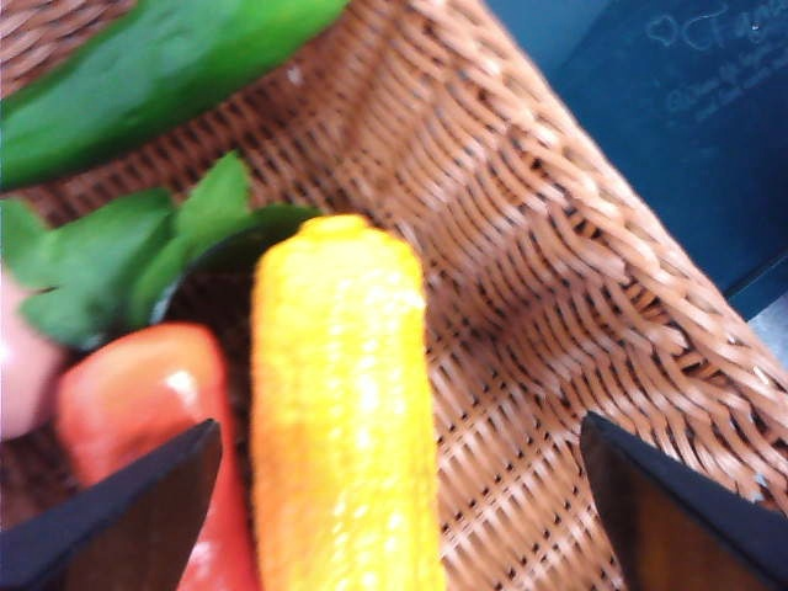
Input: What is the current distance between the fingertips and the pinkish fruit? I need it in inches. Reply in plain English.
Output: It's 3.8in.
Input: If the jaws kept going straight ahead, would they pass within 1.3in of the red pepper at pixel (160, 419)?
Output: no
Input: my fingertips and the corn: how far apart? I need it in inches. Reply in plain English.
Output: I estimate 0.6in.
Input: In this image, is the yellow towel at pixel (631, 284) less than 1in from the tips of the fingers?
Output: There isn't a yellow towel in this view.
